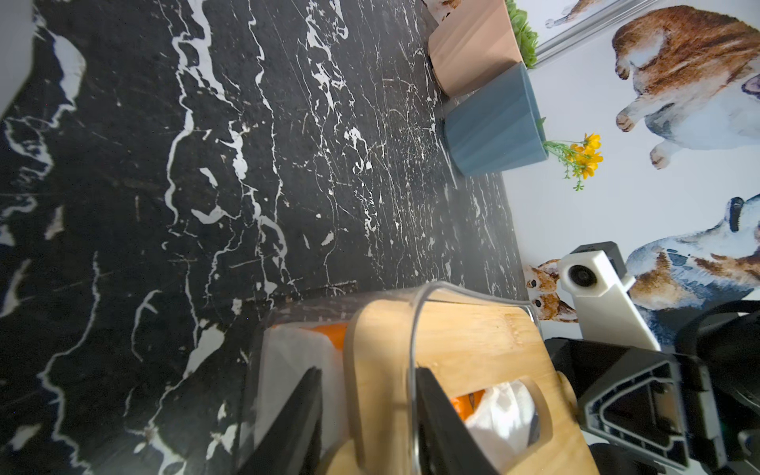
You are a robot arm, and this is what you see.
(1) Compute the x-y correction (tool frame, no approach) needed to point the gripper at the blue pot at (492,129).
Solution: 6.6 in right and 1.6 in up
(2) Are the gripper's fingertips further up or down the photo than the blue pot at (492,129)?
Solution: down
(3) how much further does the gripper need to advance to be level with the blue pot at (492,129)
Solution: 12.9 in
